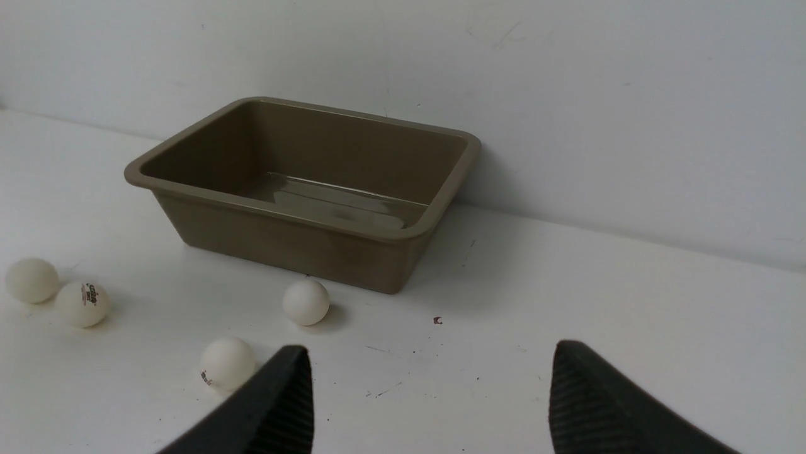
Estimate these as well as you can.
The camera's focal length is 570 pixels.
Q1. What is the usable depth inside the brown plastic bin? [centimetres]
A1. 9.3

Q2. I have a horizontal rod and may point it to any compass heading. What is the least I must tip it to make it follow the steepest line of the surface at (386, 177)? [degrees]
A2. 90

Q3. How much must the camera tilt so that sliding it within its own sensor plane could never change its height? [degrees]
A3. 56

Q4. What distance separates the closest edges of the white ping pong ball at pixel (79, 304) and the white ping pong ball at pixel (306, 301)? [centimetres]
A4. 15.7

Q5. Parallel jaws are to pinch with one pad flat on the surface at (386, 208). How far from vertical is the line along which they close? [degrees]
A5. 0

